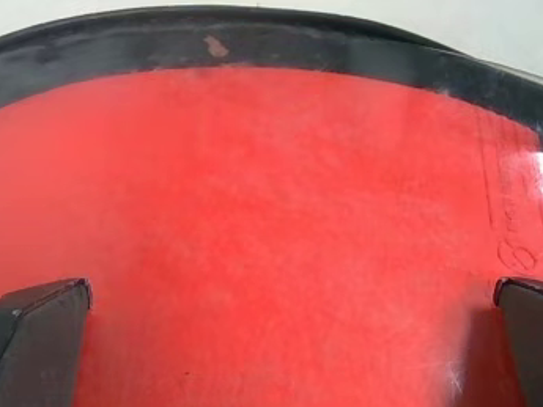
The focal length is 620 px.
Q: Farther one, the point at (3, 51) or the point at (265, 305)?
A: The point at (3, 51).
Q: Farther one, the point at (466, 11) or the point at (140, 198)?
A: The point at (466, 11).
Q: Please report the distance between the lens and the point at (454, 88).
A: 5.5 inches.
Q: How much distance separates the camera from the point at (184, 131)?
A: 5.2 inches.
